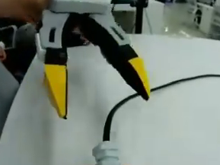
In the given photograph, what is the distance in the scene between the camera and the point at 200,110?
0.914 ft

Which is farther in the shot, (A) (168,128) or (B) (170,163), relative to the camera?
(A) (168,128)

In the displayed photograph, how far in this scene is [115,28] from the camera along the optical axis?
0.679 feet

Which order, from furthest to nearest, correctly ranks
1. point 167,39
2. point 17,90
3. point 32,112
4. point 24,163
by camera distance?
point 167,39
point 17,90
point 32,112
point 24,163

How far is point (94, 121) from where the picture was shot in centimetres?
25.4

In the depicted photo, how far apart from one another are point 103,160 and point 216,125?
24.8cm

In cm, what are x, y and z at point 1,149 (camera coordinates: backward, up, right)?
(-19.0, -10.1, -16.4)

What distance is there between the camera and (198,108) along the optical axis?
0.931 feet

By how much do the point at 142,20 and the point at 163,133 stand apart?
2.106 ft

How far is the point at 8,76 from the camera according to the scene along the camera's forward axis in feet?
1.012

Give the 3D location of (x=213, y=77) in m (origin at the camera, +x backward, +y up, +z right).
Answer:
(-0.382, 0.015, 0.288)

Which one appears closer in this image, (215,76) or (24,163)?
(24,163)

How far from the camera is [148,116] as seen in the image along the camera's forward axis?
0.266m

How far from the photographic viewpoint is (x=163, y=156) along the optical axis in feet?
0.660

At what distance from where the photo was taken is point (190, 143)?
8.59 inches

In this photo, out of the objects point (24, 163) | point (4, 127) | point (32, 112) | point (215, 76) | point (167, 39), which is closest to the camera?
point (24, 163)

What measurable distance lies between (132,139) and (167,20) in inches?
158.77

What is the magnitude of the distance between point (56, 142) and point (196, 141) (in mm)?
216

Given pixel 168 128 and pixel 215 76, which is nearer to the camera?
pixel 168 128

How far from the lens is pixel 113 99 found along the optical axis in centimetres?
30.1

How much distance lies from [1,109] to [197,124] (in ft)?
1.192

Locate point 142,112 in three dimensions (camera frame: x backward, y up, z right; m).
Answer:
(-0.273, -0.052, 0.056)

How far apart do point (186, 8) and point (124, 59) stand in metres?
4.845
